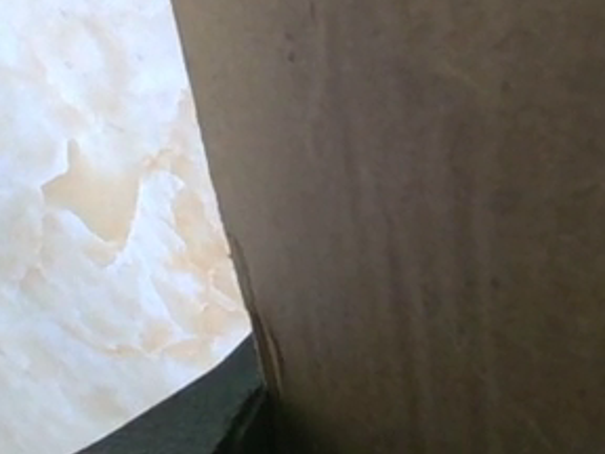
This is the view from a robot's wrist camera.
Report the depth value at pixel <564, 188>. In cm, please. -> 6
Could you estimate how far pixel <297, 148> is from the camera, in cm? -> 7
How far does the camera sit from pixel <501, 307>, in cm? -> 7
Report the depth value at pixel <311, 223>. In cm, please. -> 8
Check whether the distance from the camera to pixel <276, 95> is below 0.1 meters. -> yes
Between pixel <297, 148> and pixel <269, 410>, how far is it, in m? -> 0.04
